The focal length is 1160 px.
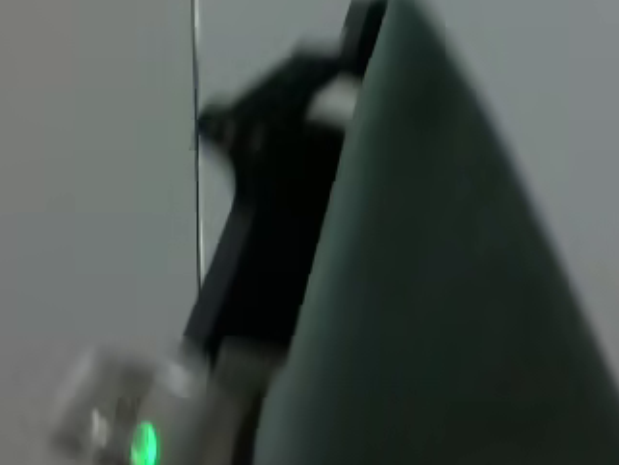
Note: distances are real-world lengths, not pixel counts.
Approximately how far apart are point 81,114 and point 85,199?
6.0cm

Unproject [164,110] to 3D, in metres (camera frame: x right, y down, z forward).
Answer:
(-0.102, -0.086, 0.822)

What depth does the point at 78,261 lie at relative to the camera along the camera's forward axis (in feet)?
2.57

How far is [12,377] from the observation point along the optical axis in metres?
0.76

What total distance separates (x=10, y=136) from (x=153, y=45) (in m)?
0.12

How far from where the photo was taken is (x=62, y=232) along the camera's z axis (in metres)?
0.78

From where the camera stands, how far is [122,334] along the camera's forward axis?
78.2cm

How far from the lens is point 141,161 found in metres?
0.81

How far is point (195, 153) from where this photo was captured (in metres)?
0.82

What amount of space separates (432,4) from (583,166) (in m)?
0.17

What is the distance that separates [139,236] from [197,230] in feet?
0.13

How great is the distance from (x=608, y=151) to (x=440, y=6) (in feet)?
0.56

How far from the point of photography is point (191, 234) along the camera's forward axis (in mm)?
809

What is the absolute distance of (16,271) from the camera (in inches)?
30.33

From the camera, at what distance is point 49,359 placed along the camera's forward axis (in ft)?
2.51

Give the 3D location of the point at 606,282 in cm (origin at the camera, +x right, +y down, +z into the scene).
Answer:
(22.4, 3.8, 87.8)

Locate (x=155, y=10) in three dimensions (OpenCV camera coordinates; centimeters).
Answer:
(-11.1, -16.0, 83.7)
